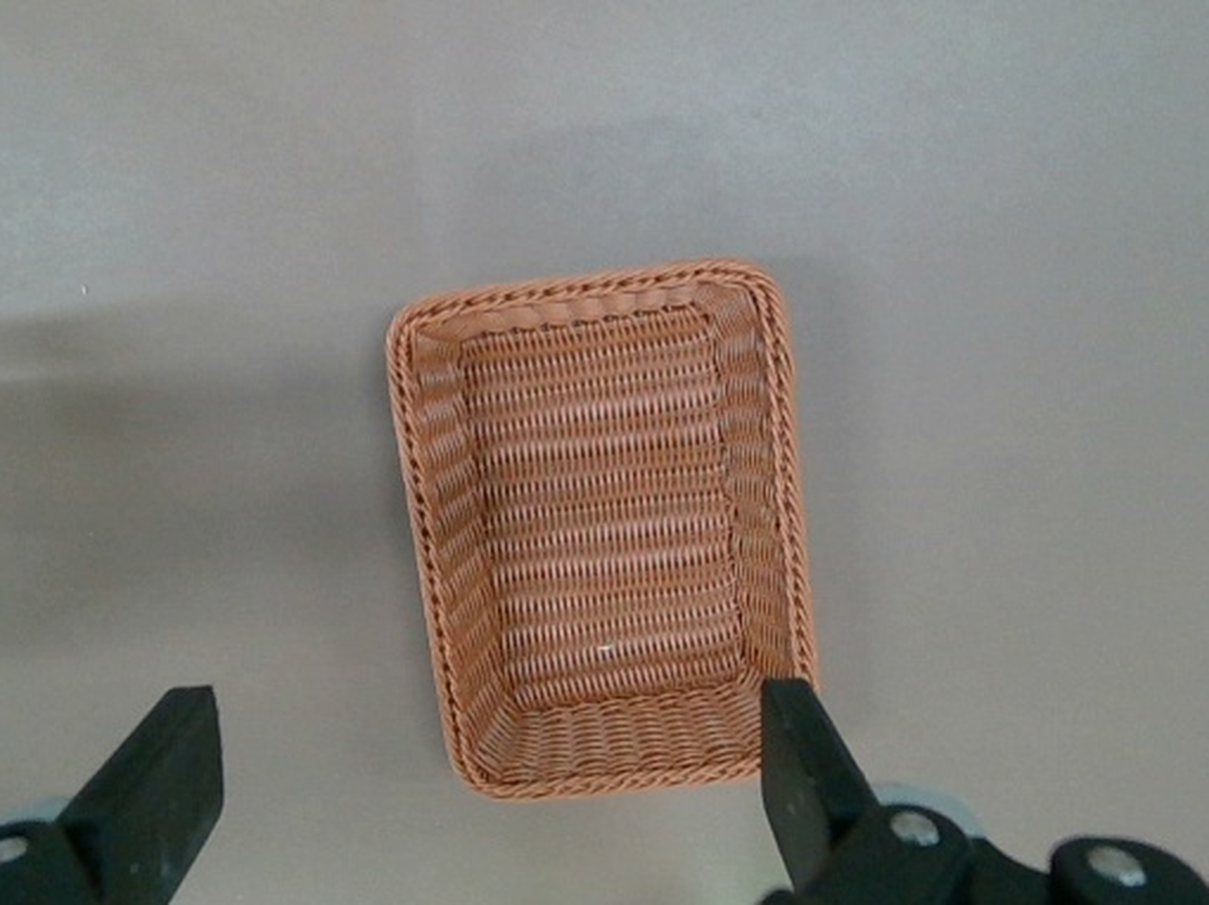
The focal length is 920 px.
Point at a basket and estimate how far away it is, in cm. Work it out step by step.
Pixel: (598, 425)
Endpoints: (578, 278), (644, 788)
Span in the image = sqrt((644 - 578)^2 + (788 - 278)^2) = 514 px
Real span ≈ 33.3 cm
Depth = focal length * real span / span in the image = 920 * 33.3 / 514 = 59.6 cm
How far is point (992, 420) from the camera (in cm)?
61.3
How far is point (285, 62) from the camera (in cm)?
59.8
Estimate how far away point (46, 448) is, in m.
0.645
